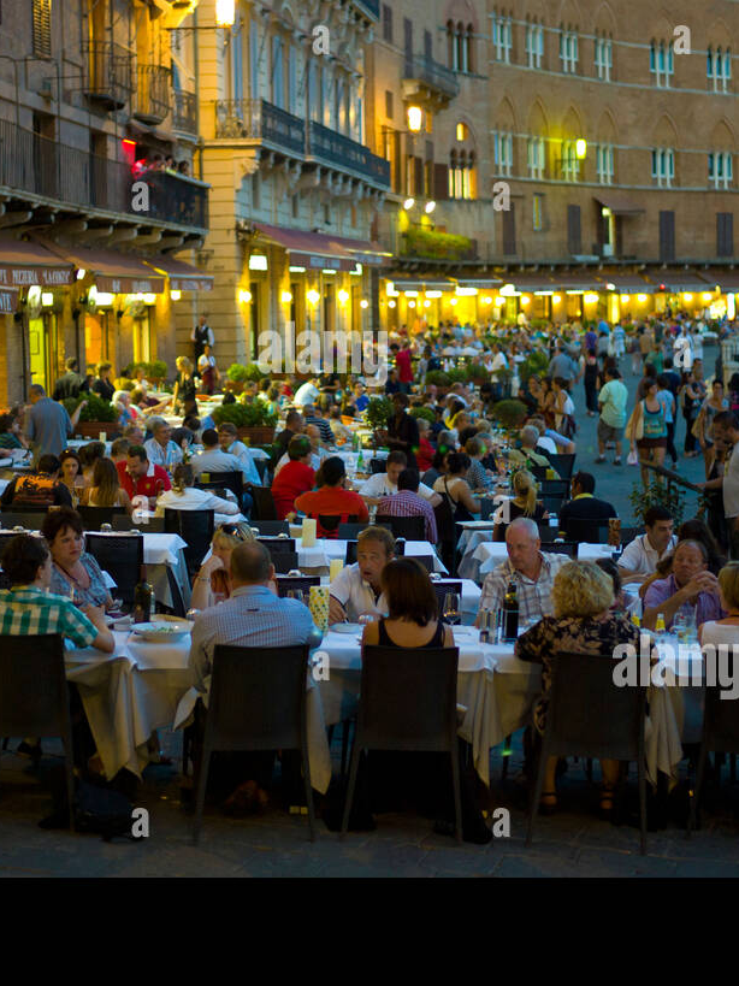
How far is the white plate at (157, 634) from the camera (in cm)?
774.2
